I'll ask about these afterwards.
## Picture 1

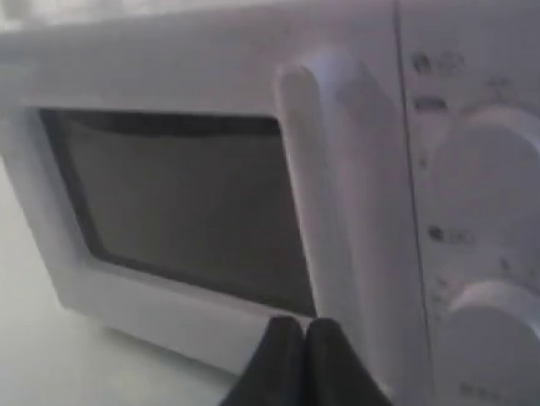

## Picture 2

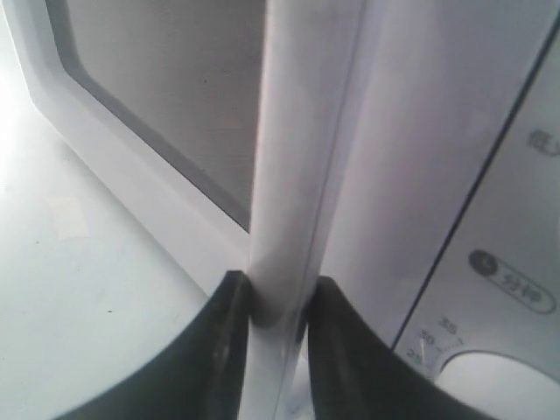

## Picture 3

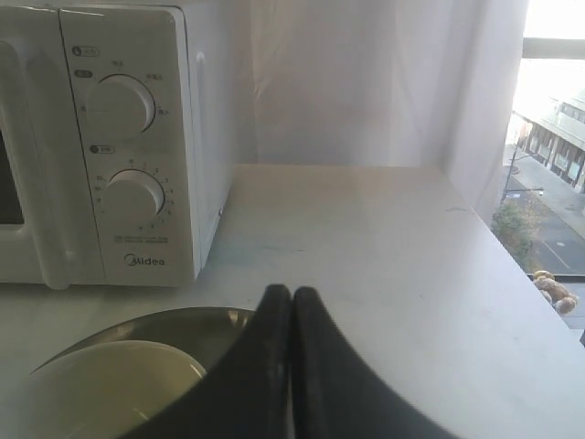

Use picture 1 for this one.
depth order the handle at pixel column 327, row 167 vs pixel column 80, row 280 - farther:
pixel column 80, row 280
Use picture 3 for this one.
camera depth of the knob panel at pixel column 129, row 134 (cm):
34.8
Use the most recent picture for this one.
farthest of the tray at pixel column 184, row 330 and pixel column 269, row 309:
tray at pixel column 184, row 330
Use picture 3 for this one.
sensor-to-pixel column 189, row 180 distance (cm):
38.3
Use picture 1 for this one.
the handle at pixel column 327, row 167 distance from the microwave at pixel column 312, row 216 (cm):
2.5
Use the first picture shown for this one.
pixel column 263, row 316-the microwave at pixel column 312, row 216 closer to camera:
microwave at pixel column 312, row 216
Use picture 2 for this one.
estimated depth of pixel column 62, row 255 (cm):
26.4
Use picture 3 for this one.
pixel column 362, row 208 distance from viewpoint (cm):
62.5
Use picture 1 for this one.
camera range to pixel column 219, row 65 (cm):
28.5
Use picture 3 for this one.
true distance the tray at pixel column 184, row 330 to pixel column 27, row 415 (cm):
11.6
